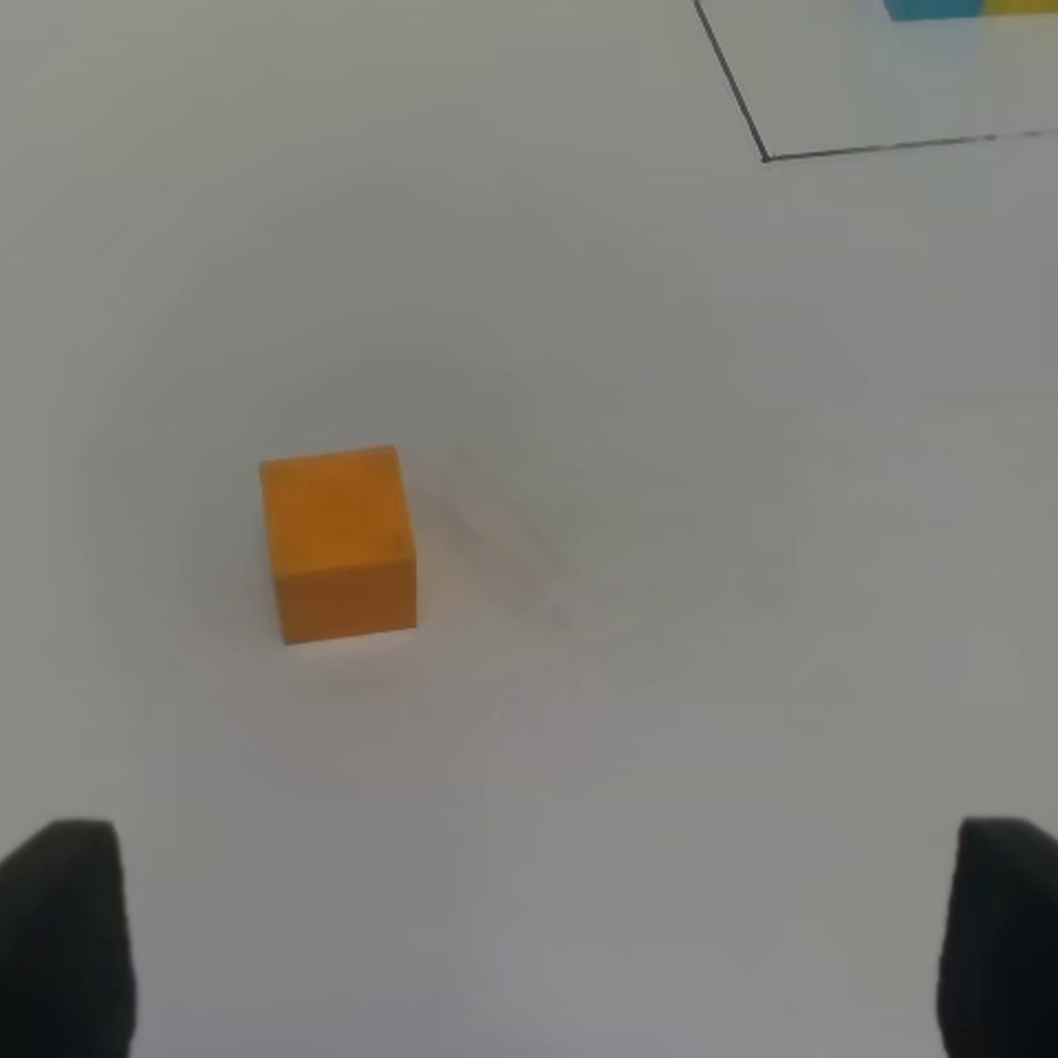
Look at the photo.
(1) Planning a pinch grasp on the orange cube at (336, 508): how wide is it in m? No need to be exact. Number only.
Solution: 0.04
(2) How far is the orange cube at (336, 508) from me, looking through this camera in m? No need to be exact. Number only.
Solution: 0.37
